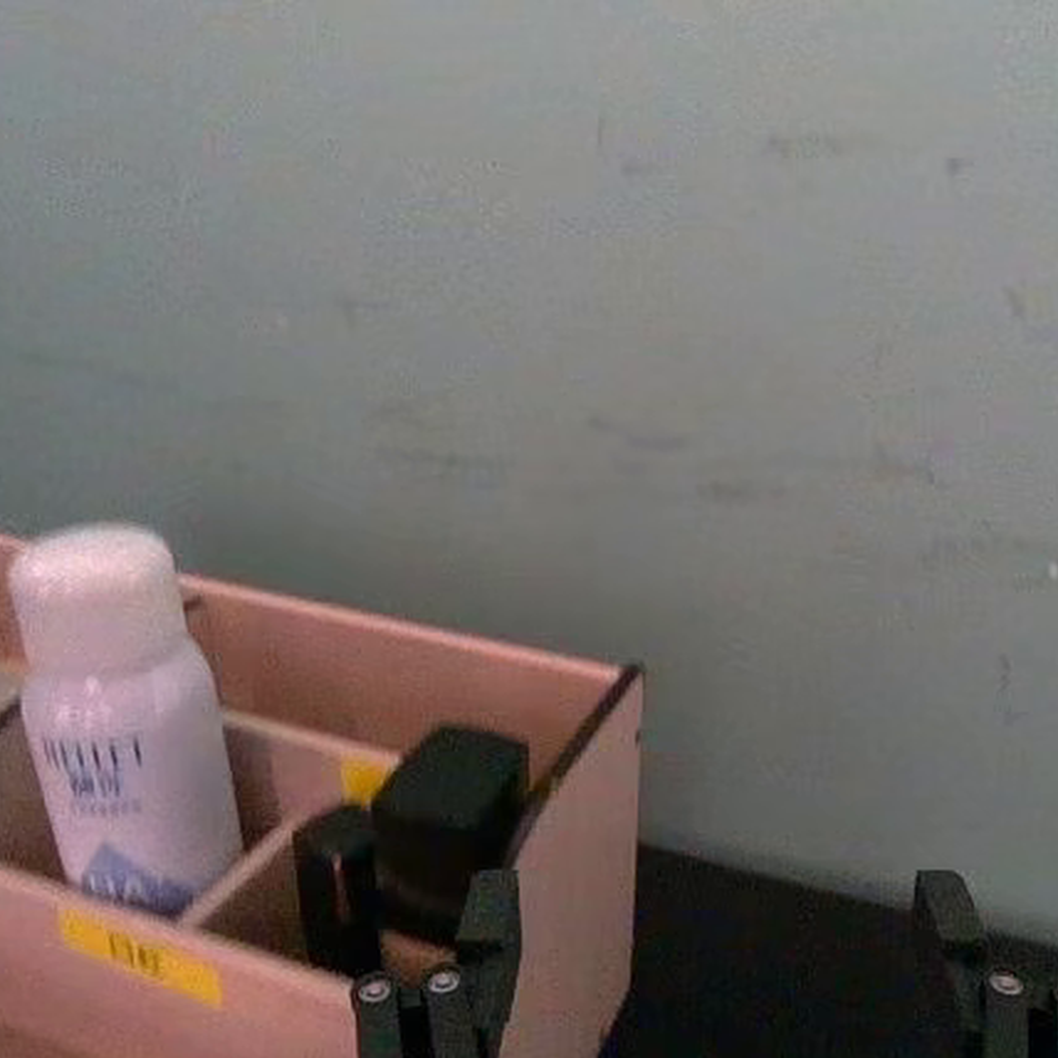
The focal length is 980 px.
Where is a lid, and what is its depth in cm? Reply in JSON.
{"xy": [97, 599], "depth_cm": 22.4}
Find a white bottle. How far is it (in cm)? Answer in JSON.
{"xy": [119, 690], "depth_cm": 23.3}
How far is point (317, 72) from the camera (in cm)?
35.4
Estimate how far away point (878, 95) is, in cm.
30.3
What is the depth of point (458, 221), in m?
0.36
